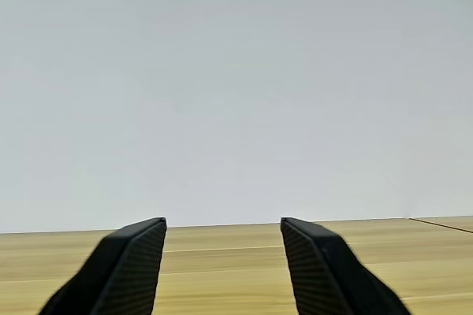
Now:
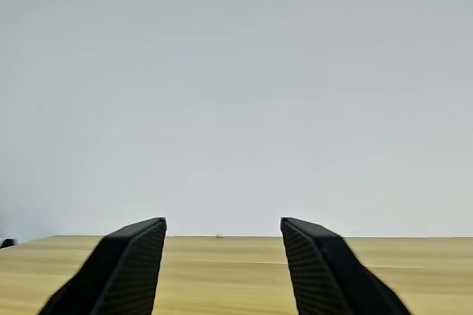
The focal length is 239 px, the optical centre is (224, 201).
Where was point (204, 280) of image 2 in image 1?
hidden
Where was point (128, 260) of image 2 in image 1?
on the gripper
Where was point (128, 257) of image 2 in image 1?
on the gripper
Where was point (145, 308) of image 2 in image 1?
on the gripper
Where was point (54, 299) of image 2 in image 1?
on the gripper
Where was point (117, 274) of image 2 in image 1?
on the gripper
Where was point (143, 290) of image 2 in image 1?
on the gripper
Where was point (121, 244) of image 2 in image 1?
on the gripper
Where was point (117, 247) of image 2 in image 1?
on the gripper
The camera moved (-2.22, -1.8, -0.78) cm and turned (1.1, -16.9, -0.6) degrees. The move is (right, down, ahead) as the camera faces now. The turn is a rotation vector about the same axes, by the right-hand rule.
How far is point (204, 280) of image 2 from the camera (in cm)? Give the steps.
Same point in image 1: hidden, so can't triangulate
Depth ≈ 45.0 cm
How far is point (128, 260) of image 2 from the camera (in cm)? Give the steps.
Same point in image 1: it moves with the camera, so can't triangulate
Depth ≈ 6.8 cm
